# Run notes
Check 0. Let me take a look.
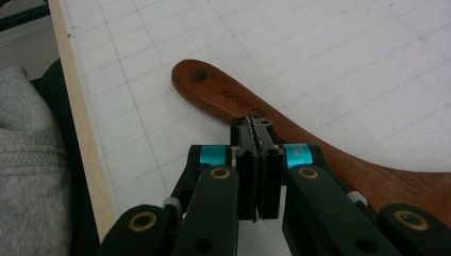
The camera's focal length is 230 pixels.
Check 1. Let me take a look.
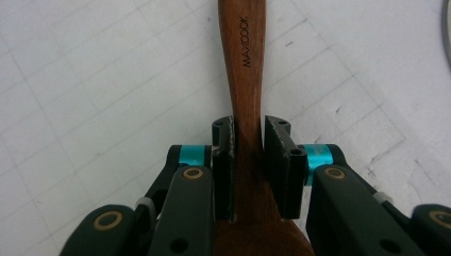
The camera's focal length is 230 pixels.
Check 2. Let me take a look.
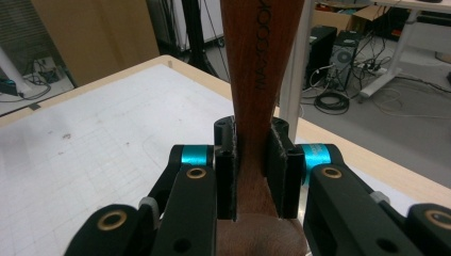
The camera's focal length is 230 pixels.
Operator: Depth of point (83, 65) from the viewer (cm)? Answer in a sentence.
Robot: Its depth is about 179.3 cm.
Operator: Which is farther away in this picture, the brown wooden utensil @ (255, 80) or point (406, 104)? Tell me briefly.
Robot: Probably point (406, 104).
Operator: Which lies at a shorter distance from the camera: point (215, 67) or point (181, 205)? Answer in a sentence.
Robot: Point (181, 205) is closest.
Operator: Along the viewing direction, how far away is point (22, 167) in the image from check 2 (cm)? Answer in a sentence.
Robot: Point (22, 167) in the image from check 2 sits about 44.9 cm away.
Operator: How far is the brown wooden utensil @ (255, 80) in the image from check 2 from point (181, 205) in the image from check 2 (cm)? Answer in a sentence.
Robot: It's about 4.6 cm.
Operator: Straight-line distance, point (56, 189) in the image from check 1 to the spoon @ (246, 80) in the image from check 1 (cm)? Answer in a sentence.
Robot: That's roughly 10.5 cm.
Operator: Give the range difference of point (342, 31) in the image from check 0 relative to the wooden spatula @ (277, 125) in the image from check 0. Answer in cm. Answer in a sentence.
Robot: Depth difference is 4.5 cm.
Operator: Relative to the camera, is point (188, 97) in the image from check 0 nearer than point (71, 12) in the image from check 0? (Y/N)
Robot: Y
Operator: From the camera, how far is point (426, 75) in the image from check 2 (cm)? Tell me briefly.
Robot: About 174.6 cm.
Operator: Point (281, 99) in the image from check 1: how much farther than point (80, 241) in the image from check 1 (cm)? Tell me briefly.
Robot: By about 6.9 cm.
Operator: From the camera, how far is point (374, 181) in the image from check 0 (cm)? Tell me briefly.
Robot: Maybe 8.4 cm.
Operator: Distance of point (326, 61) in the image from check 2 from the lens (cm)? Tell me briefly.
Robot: Estimated at 173.7 cm.
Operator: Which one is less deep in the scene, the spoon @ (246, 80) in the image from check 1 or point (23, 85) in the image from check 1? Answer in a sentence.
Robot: The spoon @ (246, 80) in the image from check 1 is closer.
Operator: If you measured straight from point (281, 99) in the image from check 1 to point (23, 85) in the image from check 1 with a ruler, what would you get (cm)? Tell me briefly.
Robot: approx 13.5 cm
